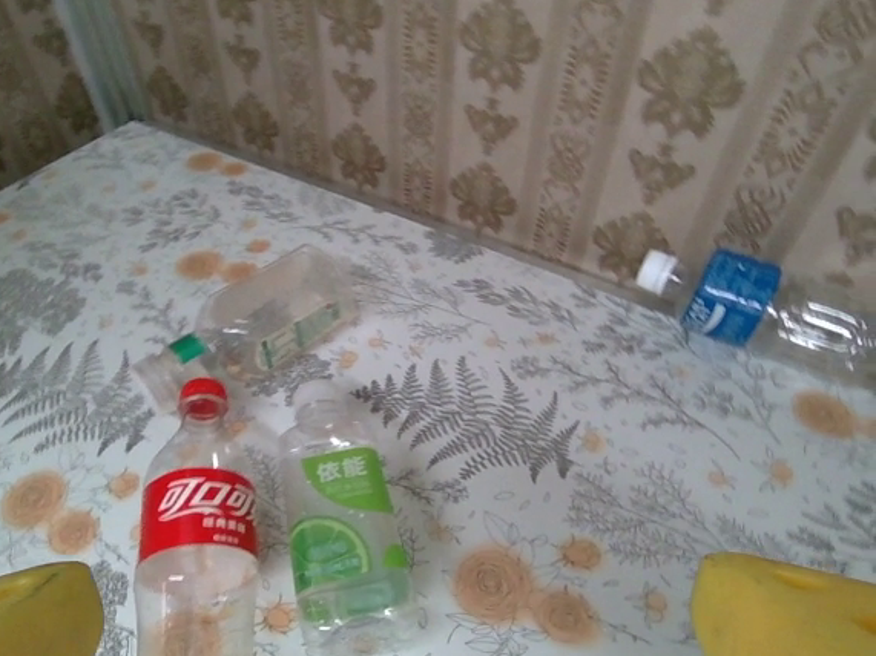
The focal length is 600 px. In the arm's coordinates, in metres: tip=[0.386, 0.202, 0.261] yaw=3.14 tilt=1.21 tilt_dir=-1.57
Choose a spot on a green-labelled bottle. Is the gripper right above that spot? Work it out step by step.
Green-labelled bottle: at (347, 535)
Where the gripper would land: below the picture
Offset right in the picture ≈ -0.024 m
Offset up in the picture ≈ 0.105 m
Picture right, in the arm's axes = (cos(yaw), sin(yaw)) = (cos(3.14), sin(3.14)) = (-1.000, 0.002)
Picture up, in the arm's axes = (-sin(yaw), cos(yaw)) = (-0.002, -1.000)
Move = offset right × picture right + offset up × picture up = -0.024 × (-1.000, 0.002) + 0.105 × (-0.002, -1.000) = (0.024, -0.105) m
Target = tip + move = (0.386, 0.202) + (0.024, -0.105) = (0.410, 0.097) m
Length of the move = √(0.024² + (-0.105)²) = 0.108 m
Lined up (within 0.02 m)? 0.108 ≥ 0.02, so no
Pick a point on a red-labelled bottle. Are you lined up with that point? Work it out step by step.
Red-labelled bottle: at (203, 558)
Where the gripper would land: below the picture
Offset right in the picture ≈ -0.095 m
Offset up in the picture ≈ 0.096 m
Picture right, in the arm's axes = (cos(yaw), sin(yaw)) = (cos(3.14), sin(3.14)) = (-1.000, 0.002)
Picture up, in the arm's axes = (-sin(yaw), cos(yaw)) = (-0.002, -1.000)
Move = offset right × picture right + offset up × picture up = -0.095 × (-1.000, 0.002) + 0.096 × (-0.002, -1.000) = (0.095, -0.096) m
Target = tip + move = (0.386, 0.202) + (0.095, -0.096) = (0.481, 0.106) m
Length of the move = √(0.095² + (-0.096)²) = 0.135 m
Lined up (within 0.02 m)? 0.135 ≥ 0.02, so no
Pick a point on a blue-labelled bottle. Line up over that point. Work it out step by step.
Blue-labelled bottle: at (746, 302)
Where the gripper would land: below the picture
Offset right in the picture ≈ 0.245 m
Offset up in the picture ≈ 0.270 m
Picture right, in the arm's axes = (cos(yaw), sin(yaw)) = (cos(3.14), sin(3.14)) = (-1.000, 0.002)
Picture up, in the arm's axes = (-sin(yaw), cos(yaw)) = (-0.002, -1.000)
Move = offset right × picture right + offset up × picture up = 0.245 × (-1.000, 0.002) + 0.270 × (-0.002, -1.000) = (-0.246, -0.270) m
Target = tip + move = (0.386, 0.202) + (-0.246, -0.270) = (0.140, -0.068) m
Length of the move = √((-0.246)² + (-0.270)²) = 0.365 m
Lined up to begin with (within 0.02 m)? 0.365 ≥ 0.02, so no
